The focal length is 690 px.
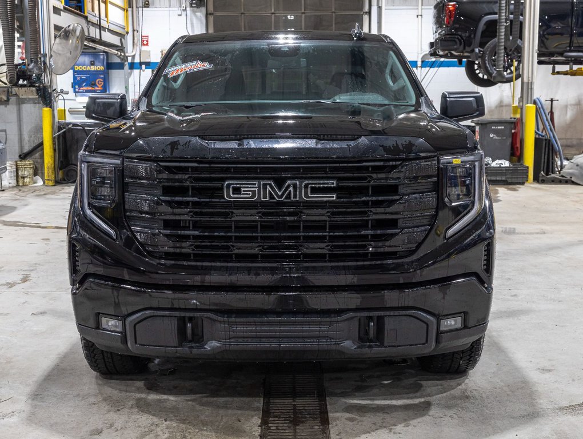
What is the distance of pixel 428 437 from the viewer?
2463 millimetres

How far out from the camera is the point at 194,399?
281 centimetres

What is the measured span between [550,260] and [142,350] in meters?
3.97

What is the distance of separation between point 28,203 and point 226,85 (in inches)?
251

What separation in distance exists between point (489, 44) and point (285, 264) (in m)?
10.0

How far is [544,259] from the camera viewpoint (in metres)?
5.56

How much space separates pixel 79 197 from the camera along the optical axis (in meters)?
2.61

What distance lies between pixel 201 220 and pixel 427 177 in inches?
32.7

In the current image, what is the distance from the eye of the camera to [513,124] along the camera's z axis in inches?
443

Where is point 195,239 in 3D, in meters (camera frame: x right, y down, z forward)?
(-0.35, 0.07, 2.48)

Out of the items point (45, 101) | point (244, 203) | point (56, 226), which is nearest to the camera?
point (244, 203)

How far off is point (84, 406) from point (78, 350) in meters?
0.73

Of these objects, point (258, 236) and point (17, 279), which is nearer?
point (258, 236)

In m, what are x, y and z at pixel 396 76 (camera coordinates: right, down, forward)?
(0.55, -0.75, 3.57)

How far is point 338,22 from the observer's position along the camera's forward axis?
18391mm

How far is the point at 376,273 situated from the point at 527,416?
2.83 ft

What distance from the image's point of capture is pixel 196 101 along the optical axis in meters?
3.36

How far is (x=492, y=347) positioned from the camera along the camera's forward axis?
136 inches

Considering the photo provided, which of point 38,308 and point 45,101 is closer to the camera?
point 38,308

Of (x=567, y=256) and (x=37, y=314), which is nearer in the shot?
(x=37, y=314)

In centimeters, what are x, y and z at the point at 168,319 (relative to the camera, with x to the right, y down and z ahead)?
(-44, 36, 245)

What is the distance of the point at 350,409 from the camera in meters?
2.70

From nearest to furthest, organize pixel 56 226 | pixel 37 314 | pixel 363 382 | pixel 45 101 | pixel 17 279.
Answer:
pixel 363 382, pixel 37 314, pixel 17 279, pixel 56 226, pixel 45 101
